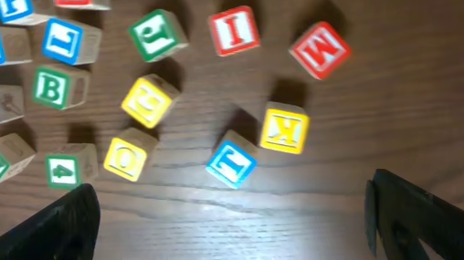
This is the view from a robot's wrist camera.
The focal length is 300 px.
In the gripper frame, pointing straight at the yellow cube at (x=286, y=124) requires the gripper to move down.
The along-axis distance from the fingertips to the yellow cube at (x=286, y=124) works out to 117 mm.
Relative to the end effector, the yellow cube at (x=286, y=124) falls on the right.
